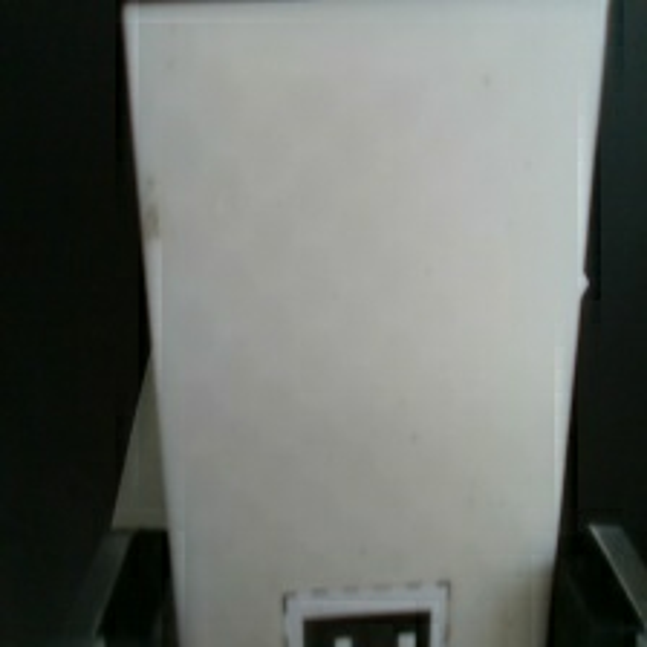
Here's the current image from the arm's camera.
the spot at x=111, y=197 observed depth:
21.0 cm
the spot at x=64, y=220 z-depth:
20.8 cm
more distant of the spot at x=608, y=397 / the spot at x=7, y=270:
The spot at x=608, y=397
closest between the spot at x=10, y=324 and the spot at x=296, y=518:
The spot at x=296, y=518
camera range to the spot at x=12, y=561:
23.1 cm
